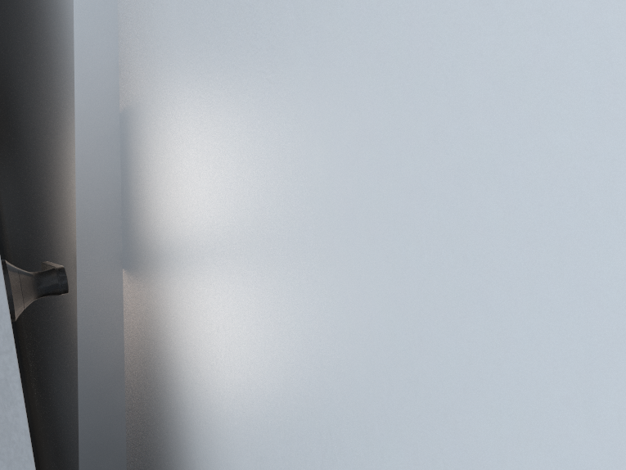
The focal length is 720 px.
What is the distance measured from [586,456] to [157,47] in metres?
0.50

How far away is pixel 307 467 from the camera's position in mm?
459

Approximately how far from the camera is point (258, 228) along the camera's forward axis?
467mm

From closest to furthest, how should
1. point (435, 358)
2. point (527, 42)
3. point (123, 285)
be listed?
point (527, 42) < point (435, 358) < point (123, 285)

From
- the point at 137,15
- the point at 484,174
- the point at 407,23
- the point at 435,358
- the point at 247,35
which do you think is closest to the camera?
the point at 484,174

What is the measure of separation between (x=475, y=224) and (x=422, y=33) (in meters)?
0.08

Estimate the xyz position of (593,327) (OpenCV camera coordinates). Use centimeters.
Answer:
(9, 3, 22)

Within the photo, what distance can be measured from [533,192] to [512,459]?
10 cm

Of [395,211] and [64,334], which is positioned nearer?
[395,211]

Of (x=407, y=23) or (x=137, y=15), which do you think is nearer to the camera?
(x=407, y=23)

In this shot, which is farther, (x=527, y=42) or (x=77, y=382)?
(x=77, y=382)

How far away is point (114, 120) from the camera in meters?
0.79

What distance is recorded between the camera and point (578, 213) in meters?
0.21

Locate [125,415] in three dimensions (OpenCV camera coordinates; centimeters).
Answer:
(-27, 26, 108)

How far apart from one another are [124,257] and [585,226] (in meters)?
0.75

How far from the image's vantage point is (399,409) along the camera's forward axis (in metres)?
0.34

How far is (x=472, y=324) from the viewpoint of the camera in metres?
0.27

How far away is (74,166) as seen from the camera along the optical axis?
2.64 ft

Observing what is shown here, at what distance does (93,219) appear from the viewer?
851 millimetres

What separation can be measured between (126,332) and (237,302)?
478mm

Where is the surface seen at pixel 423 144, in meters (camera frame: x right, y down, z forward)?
(0.04, -0.04, 0.28)

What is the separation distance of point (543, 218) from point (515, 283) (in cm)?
3

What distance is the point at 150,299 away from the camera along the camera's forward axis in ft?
2.61
